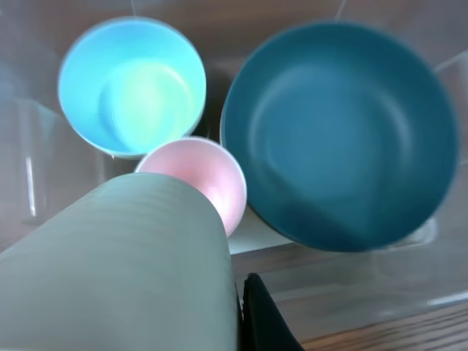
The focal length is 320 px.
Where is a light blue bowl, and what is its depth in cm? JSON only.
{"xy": [133, 71], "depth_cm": 30.2}
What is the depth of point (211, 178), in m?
0.222
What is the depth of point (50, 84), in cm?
32.7
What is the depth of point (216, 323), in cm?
6.5
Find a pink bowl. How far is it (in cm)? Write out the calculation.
Pixel: (191, 159)
Endpoints: (161, 146), (245, 206)
Size in pixels = sqrt((245 - 161)^2 + (206 - 146)^2) = 103 px
Actual size: about 7.0 cm
Distance = focal length * actual size / size in pixels = 320 * 7.0 / 103 = 21.7 cm
